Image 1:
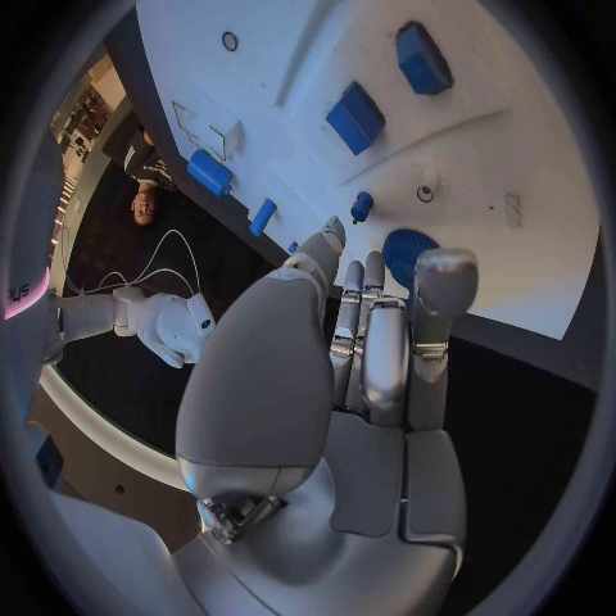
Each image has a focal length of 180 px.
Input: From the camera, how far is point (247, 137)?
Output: 0.129 metres
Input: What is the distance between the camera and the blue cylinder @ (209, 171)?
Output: 0.180 metres
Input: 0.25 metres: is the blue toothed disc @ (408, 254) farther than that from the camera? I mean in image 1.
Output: no
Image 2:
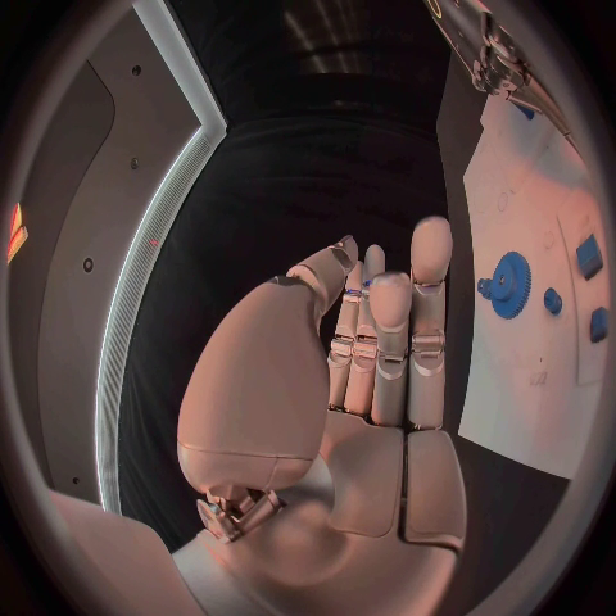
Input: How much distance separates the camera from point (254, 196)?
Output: 0.887 metres
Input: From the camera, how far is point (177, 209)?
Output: 1.246 metres
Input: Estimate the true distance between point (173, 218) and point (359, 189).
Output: 1.575 metres
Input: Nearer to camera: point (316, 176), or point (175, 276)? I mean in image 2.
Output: point (316, 176)
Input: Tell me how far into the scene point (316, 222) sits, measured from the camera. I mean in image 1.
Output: 0.195 metres
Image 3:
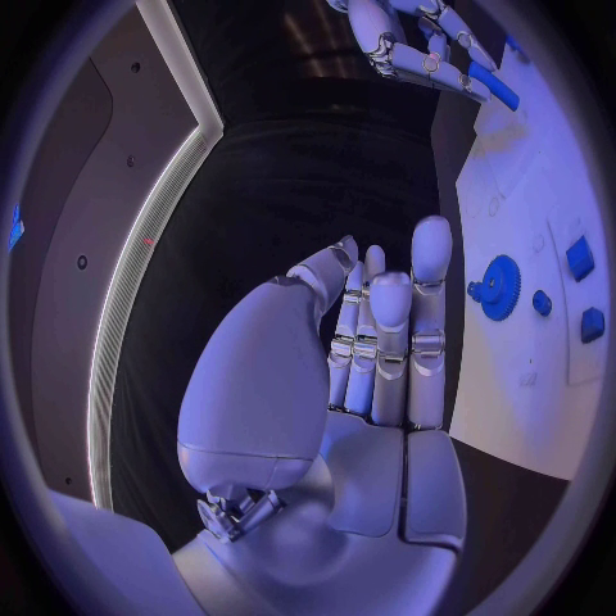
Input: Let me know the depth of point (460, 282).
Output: 0.224 metres
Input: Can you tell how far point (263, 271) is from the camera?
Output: 0.725 metres
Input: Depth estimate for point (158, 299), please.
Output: 0.906 metres
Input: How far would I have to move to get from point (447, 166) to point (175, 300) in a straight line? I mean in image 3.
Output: 1.284 metres
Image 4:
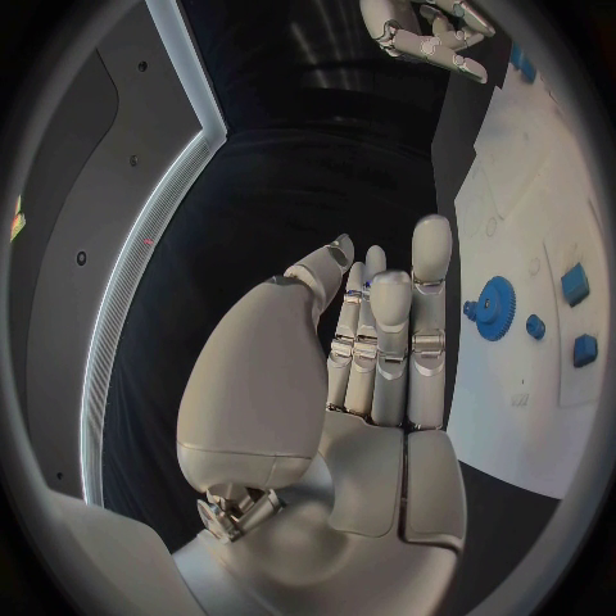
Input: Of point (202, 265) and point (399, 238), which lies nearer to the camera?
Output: point (399, 238)
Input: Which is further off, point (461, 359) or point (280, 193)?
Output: point (280, 193)
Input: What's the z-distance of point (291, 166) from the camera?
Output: 0.925 metres
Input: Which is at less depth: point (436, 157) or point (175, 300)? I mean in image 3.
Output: point (436, 157)
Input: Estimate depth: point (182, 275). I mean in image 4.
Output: 0.895 metres
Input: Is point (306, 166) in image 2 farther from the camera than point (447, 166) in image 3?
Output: yes
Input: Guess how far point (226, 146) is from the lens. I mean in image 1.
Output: 0.125 metres
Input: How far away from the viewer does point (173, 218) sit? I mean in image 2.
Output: 1.224 metres
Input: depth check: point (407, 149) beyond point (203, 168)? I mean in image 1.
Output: no
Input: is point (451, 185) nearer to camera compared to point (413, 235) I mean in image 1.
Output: yes
